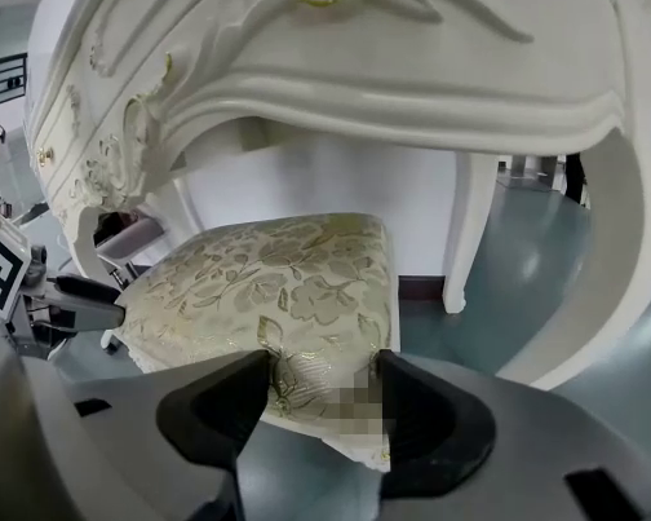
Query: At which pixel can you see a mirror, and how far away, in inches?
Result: Not in view.
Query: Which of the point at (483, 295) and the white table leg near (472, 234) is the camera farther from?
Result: The point at (483, 295).
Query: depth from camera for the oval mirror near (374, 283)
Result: Not in the image.
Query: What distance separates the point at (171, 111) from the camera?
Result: ~2.8 inches.
